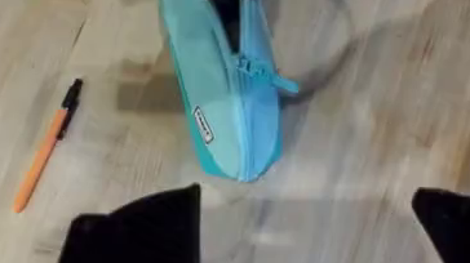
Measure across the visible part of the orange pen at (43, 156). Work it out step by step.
Real size ≈ 14.5 cm
Edge pixels: (16, 211), (82, 81)
Apparent size = √((82 − 16)² + (211 − 81)²) = 146 px
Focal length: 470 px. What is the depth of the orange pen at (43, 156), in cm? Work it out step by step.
Distance from the camera = focal length × real size ÷ apparent size = 470 × 14.5 ÷ 146 = 46.7 cm
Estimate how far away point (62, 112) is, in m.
0.47
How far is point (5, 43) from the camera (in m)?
0.50
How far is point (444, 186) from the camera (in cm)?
41.7
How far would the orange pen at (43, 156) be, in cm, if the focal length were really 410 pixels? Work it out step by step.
Distance from the camera = focal length × real size ÷ apparent size = 410 × 14.5 ÷ 146 = 40.7 cm
